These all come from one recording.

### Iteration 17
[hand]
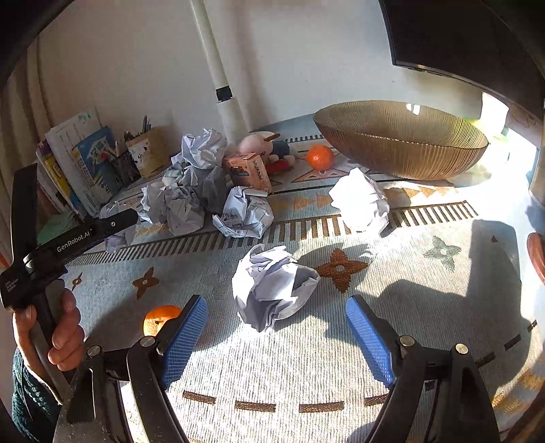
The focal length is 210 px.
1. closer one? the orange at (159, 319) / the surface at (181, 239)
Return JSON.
{"result": "orange at (159, 319)"}

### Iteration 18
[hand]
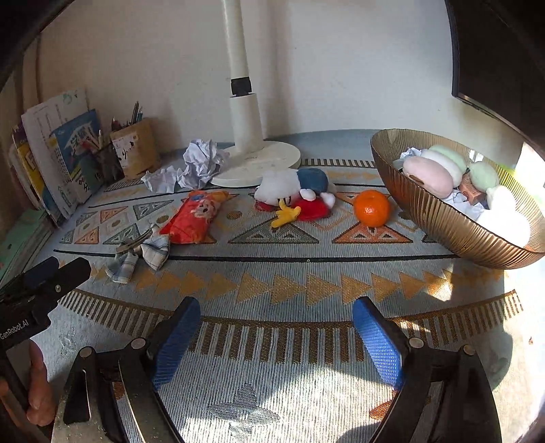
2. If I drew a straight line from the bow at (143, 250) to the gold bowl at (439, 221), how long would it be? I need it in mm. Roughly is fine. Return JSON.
{"result_mm": 273}
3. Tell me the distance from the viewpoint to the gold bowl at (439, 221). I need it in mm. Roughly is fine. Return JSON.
{"result_mm": 122}
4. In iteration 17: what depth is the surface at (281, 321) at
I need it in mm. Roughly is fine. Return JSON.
{"result_mm": 141}
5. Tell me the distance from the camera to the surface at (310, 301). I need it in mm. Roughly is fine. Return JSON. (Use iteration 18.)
{"result_mm": 151}
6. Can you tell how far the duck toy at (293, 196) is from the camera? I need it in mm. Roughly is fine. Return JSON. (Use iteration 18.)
{"result_mm": 216}
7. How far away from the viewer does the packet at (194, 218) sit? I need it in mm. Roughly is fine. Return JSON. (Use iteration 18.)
{"result_mm": 202}
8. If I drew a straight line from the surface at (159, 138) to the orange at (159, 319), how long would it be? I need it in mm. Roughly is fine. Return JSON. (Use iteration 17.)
{"result_mm": 500}
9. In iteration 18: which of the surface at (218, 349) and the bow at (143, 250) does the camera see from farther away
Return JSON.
{"result": "bow at (143, 250)"}
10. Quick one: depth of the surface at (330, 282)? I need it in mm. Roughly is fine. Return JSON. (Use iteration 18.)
{"result_mm": 161}
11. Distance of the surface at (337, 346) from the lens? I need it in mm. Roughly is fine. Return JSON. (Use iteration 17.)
{"result_mm": 119}
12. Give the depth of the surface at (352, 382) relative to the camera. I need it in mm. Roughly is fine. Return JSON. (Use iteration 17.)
{"result_mm": 100}
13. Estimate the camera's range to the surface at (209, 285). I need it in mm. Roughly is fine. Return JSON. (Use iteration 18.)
{"result_mm": 168}
